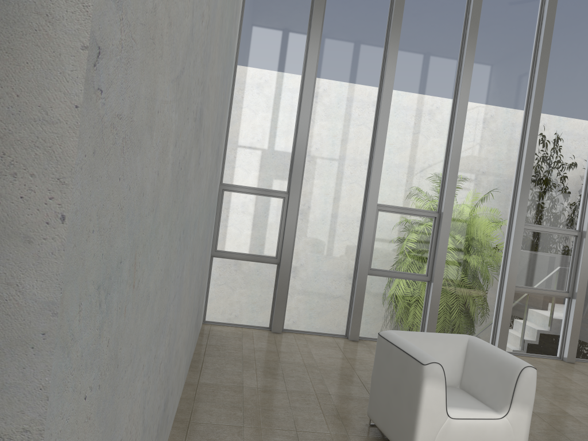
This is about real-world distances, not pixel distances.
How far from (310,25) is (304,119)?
3.55 ft

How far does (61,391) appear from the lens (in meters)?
0.83

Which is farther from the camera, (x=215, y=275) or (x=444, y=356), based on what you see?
(x=215, y=275)

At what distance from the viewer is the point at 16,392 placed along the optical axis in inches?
30.2

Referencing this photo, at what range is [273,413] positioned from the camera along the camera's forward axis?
3666mm

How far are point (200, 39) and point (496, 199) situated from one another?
4.96 meters

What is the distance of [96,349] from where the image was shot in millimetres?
1029

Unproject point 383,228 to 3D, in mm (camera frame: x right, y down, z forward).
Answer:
(1061, 92, 6048)

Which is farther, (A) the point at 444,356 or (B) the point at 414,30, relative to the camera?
(B) the point at 414,30

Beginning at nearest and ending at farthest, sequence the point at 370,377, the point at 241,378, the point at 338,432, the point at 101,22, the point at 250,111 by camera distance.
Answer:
the point at 101,22 < the point at 338,432 < the point at 241,378 < the point at 370,377 < the point at 250,111

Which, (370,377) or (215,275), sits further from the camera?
(215,275)

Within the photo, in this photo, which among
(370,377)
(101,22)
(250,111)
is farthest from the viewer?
(250,111)

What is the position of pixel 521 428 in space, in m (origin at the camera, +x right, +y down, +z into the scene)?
(1.42, 1.30, 3.18)

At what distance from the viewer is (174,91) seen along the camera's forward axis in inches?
63.7

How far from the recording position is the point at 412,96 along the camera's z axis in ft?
19.7

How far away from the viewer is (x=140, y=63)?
110cm

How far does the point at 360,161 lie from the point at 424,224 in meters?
1.08

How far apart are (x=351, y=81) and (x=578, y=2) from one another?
2967 mm

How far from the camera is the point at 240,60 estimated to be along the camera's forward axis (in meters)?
5.77

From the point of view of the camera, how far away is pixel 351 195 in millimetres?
5986

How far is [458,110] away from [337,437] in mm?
4076

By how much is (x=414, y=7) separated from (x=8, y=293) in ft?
20.0

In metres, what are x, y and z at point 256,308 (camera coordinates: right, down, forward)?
(-0.44, 1.02, 5.94)
